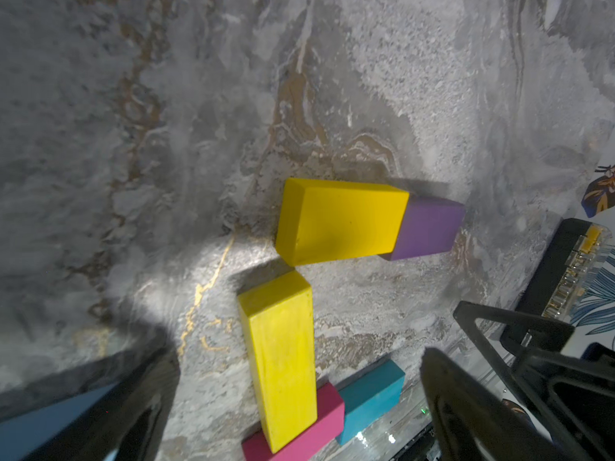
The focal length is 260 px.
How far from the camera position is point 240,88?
0.261 ft

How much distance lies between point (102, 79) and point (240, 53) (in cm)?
3.7

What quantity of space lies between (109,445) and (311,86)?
11.5cm

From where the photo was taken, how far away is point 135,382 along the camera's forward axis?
0.07 meters

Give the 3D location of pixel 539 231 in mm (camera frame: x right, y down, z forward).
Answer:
(279, 0, 320)

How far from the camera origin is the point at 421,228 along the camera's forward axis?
0.462 feet

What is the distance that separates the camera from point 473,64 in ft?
0.46

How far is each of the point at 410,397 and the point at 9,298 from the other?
0.993 feet

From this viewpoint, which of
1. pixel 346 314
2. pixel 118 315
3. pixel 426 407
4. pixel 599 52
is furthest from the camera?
pixel 426 407

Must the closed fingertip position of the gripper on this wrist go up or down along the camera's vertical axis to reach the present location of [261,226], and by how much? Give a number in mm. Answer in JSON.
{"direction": "up", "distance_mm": 48}

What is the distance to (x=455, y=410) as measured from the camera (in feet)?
0.27

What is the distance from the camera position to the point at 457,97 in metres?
0.14

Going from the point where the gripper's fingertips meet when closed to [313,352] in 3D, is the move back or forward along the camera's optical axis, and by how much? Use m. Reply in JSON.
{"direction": "forward", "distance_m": 0.028}

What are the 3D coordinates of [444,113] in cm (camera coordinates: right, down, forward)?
(7.5, -6.0, 14.1)

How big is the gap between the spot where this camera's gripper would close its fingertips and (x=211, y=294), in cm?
4.1

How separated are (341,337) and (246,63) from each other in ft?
0.47

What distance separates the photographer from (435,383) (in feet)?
0.30

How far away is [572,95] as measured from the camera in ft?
0.77

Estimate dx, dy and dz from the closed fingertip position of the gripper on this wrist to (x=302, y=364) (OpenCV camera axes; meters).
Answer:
(0.001, 0.013, 0.028)

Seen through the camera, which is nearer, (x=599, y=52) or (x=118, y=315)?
(x=118, y=315)

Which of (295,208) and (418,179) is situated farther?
(418,179)

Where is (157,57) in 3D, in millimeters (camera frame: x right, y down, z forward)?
(-40, -43, 65)

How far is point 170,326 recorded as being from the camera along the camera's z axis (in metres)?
0.10

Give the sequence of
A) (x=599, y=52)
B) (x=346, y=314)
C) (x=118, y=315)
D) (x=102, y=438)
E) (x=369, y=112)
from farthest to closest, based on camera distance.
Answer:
(x=599, y=52)
(x=346, y=314)
(x=369, y=112)
(x=118, y=315)
(x=102, y=438)

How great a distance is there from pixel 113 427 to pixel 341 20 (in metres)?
0.13

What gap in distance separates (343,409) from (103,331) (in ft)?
0.46

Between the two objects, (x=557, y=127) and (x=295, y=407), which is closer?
(x=295, y=407)
